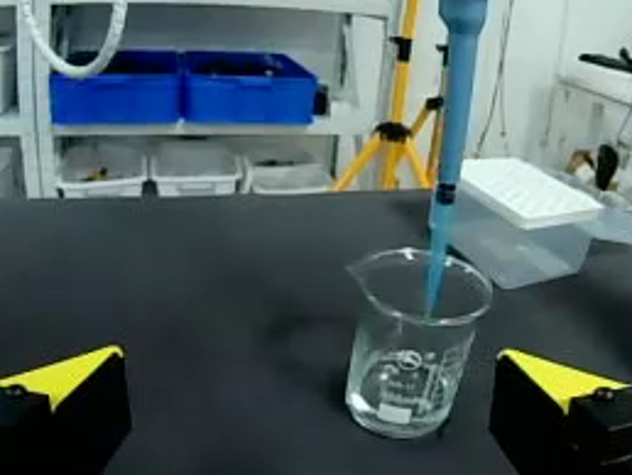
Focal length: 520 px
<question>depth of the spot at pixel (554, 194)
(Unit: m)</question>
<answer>0.413m</answer>
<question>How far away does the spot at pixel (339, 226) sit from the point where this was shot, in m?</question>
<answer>0.476m</answer>
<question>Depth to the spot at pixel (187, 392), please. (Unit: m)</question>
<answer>0.270m</answer>
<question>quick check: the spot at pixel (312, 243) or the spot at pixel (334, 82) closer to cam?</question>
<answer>the spot at pixel (312, 243)</answer>
